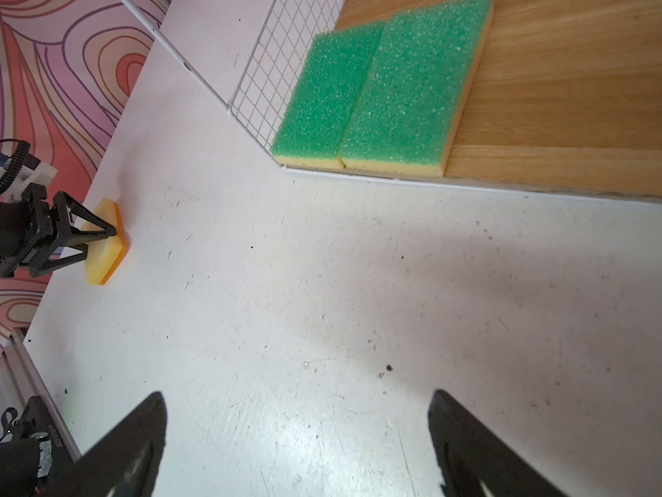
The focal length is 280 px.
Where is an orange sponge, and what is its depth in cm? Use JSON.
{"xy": [106, 251], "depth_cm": 38.9}
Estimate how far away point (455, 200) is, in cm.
18.7
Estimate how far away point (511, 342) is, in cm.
15.1
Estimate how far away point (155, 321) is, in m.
0.318
